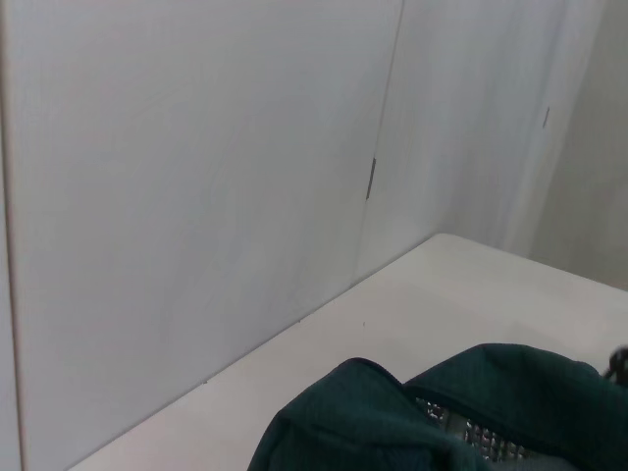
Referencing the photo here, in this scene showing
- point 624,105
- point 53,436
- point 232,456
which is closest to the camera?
point 53,436

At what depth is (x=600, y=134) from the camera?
140.8 cm

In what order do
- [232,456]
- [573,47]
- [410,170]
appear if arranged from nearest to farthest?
[232,456]
[410,170]
[573,47]

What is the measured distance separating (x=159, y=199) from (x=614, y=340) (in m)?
0.527

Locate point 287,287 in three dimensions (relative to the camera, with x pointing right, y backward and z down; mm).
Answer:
(-18, -520, 43)

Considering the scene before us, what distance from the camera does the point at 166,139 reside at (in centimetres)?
33.8

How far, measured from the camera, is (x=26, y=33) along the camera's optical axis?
0.251 m

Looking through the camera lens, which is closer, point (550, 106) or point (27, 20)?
point (27, 20)

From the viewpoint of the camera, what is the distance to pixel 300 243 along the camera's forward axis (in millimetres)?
512

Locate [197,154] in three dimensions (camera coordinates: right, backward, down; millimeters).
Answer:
(-67, -363, -51)

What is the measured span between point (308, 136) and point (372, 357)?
207 millimetres

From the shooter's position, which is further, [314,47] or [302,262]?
[302,262]

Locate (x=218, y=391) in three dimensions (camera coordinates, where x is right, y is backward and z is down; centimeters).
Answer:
(-6.8, -45.8, 11.7)

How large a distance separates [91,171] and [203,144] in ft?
0.266

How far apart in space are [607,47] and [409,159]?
3.146 ft

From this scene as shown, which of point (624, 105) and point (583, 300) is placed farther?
point (624, 105)

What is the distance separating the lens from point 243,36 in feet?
1.191

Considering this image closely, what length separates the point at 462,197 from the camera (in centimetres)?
87.8

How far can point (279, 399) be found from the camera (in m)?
0.461

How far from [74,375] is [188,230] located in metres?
0.108

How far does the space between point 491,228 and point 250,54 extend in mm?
826

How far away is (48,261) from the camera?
299 mm

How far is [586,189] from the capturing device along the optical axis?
1456mm
